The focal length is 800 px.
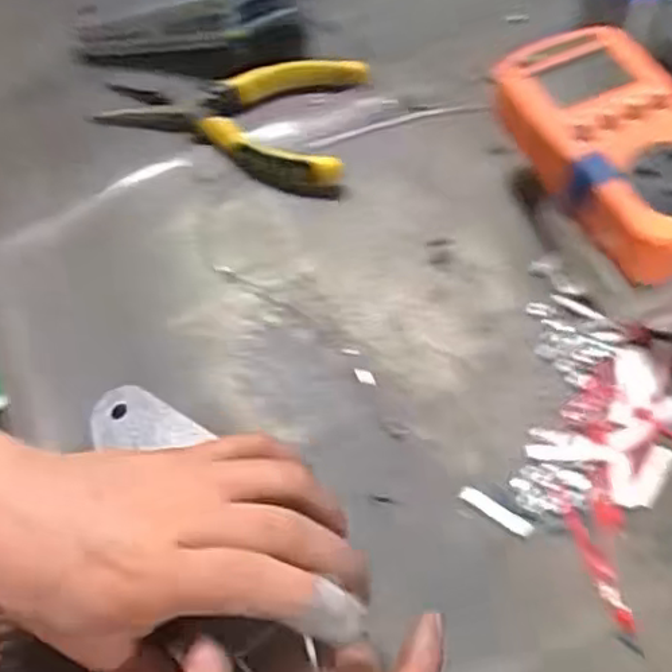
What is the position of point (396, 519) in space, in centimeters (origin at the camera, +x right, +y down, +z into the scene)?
(2.5, 7.7, 33.5)

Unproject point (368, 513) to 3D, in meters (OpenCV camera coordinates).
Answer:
(0.014, 0.075, 0.338)

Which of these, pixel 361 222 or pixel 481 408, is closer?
pixel 481 408

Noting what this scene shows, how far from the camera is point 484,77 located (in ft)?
1.507

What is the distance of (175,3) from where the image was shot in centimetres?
47.3

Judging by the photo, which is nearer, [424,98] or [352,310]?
[352,310]

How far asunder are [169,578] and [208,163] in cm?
25.0

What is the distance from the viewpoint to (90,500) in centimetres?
28.6

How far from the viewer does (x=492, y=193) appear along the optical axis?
0.419 m

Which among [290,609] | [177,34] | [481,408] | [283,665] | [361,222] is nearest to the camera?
[290,609]

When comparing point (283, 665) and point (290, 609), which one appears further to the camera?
point (283, 665)

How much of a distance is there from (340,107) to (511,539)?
0.260 m

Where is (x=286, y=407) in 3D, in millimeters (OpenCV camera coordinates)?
(-23, 32, 366)

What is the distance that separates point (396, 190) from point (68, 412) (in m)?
0.199

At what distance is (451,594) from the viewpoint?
31.8 cm

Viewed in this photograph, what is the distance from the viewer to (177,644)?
0.922ft

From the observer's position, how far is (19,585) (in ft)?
0.902

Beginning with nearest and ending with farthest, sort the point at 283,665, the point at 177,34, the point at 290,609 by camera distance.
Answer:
1. the point at 290,609
2. the point at 283,665
3. the point at 177,34

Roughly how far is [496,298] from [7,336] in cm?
23.9

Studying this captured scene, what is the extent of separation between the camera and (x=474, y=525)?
330 mm

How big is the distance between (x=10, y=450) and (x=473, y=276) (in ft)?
0.730

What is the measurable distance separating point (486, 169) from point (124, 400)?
22.2 centimetres

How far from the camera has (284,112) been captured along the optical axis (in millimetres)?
459
